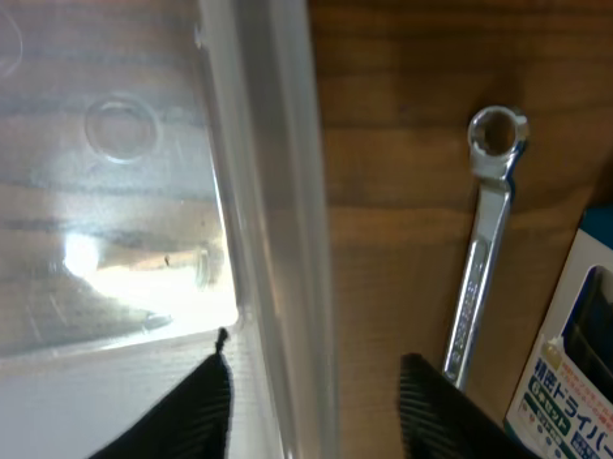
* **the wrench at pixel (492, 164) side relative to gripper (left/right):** right
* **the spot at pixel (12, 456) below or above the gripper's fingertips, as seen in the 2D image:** below
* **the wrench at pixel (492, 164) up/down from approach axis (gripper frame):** up: 0.032m
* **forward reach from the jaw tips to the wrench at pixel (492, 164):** 0.072m
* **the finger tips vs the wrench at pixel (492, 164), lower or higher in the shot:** lower
